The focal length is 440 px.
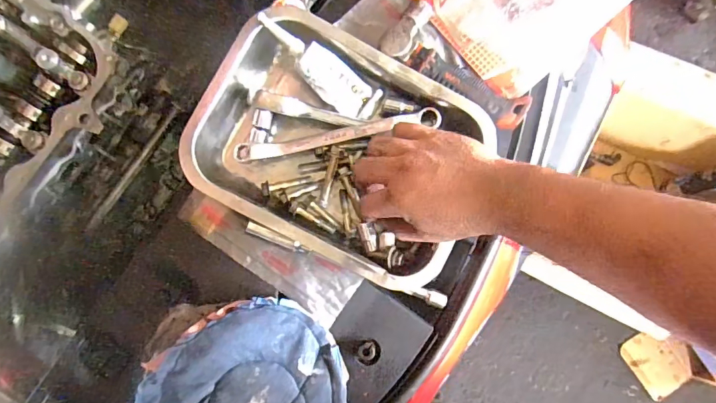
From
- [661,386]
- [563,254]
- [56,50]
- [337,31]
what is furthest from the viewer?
[661,386]

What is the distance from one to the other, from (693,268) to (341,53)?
32.3 centimetres

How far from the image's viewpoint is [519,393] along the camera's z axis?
1.197m

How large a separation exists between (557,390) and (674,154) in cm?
71.5

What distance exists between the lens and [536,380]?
1.201 metres

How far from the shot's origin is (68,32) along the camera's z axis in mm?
487

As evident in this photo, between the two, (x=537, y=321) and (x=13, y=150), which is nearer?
(x=13, y=150)

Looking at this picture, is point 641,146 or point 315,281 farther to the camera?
point 641,146

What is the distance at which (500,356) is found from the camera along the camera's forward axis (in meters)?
1.226

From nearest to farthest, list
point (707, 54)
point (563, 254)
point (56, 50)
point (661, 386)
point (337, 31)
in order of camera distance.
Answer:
point (563, 254) → point (337, 31) → point (56, 50) → point (661, 386) → point (707, 54)

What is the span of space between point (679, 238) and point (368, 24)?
33.0 centimetres

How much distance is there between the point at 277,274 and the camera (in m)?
0.433

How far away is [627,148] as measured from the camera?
1281 millimetres

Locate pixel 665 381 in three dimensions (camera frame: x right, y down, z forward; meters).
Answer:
(0.835, 0.488, 1.168)

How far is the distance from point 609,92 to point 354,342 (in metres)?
0.448

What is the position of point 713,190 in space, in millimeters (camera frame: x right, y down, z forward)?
(912, -29, 1109)

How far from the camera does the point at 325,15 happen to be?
1.585 feet

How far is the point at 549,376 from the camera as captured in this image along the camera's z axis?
3.929ft

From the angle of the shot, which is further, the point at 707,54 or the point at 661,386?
the point at 707,54

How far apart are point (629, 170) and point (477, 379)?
75.8 cm

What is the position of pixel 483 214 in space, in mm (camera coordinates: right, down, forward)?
(93, 10, 323)

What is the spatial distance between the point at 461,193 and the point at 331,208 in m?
0.145

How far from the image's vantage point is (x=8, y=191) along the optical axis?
479 mm
